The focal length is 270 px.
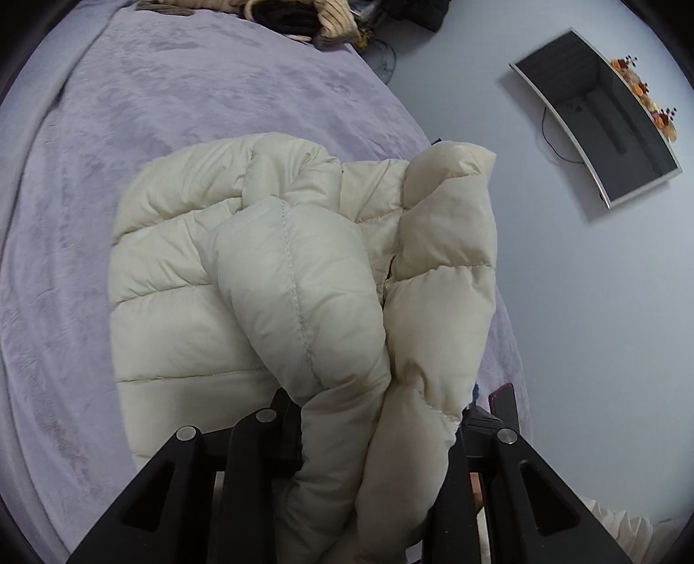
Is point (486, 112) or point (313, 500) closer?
point (313, 500)

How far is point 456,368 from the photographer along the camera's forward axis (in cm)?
6.8

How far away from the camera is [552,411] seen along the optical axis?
2.655ft

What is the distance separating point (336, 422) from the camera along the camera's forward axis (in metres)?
0.071

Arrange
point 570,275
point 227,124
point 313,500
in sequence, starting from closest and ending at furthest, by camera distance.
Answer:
point 313,500
point 227,124
point 570,275

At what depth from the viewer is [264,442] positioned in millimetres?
69

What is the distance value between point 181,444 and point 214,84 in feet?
1.410

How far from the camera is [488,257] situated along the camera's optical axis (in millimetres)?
77

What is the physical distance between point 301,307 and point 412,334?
0.114ft

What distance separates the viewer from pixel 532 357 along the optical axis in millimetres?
896

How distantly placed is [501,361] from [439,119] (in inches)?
46.84

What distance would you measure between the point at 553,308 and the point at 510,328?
2.045ft

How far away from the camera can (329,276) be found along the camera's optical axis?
84mm

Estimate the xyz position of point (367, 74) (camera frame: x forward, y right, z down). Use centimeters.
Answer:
(48.0, 4.2, -52.8)

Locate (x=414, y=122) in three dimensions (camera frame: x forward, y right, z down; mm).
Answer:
(492, 142, -380)

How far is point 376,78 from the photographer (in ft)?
1.654

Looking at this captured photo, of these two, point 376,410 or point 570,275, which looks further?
point 570,275
